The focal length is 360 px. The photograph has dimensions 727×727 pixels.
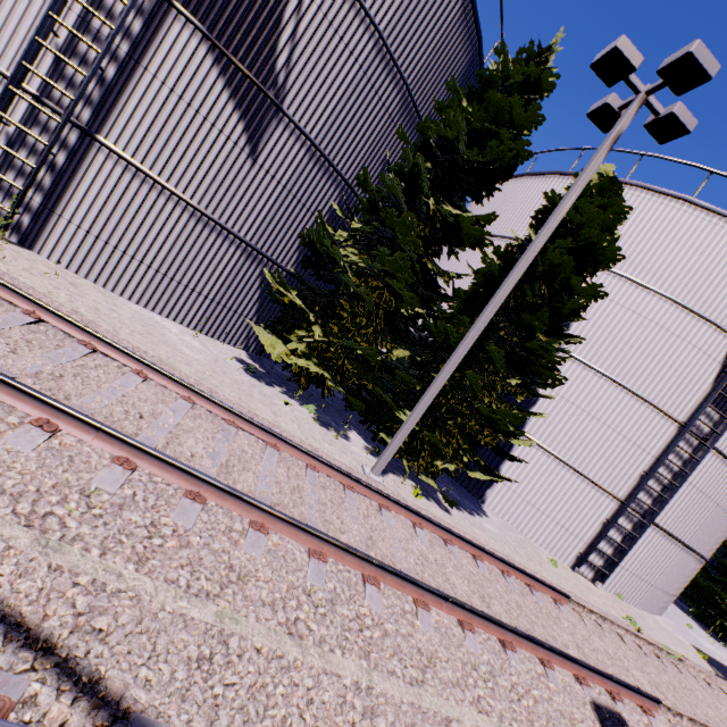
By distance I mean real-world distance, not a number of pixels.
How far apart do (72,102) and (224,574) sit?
9.02 metres

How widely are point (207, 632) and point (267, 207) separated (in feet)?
30.3

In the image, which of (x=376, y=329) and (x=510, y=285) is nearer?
(x=510, y=285)

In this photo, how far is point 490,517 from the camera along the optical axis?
1155 centimetres

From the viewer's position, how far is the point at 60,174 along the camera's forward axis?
7625 millimetres

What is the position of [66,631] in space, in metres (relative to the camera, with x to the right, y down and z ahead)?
(-1.83, 1.65, 2.24)

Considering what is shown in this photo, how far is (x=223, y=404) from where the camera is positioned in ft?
19.2

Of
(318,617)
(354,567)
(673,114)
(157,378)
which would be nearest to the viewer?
(318,617)

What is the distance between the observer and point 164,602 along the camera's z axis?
2.89 metres

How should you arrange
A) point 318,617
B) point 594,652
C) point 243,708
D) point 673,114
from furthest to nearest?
point 673,114, point 594,652, point 318,617, point 243,708

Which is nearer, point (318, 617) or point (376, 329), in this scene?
point (318, 617)

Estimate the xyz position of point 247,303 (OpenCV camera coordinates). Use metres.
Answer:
(-3.37, -1.73, 10.52)

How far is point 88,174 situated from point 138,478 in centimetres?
755

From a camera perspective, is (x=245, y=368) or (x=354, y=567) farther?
(x=245, y=368)

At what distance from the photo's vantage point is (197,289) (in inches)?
374

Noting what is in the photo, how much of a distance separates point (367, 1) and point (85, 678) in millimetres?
12518

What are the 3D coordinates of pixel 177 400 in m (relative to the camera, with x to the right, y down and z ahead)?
(-2.80, 0.56, 5.48)

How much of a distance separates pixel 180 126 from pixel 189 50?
4.78ft

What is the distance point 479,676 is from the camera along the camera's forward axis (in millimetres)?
4273

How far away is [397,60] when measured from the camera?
9758 mm

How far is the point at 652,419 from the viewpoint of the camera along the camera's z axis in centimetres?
1169

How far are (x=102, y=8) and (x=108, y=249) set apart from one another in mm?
4548

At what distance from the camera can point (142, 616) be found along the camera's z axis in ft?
8.63
